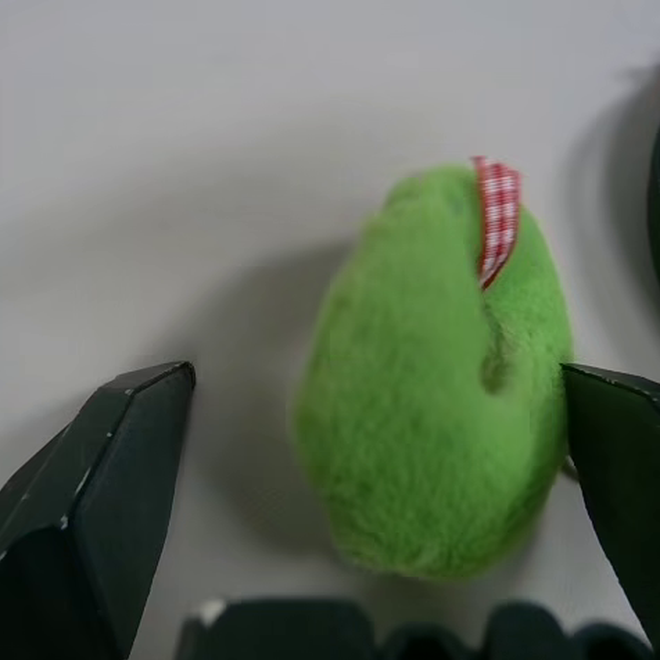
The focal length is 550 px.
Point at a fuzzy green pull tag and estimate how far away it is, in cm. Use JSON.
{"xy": [436, 375], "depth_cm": 7.2}
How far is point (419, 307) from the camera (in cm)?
7.4
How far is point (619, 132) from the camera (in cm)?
15.0
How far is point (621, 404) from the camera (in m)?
0.079
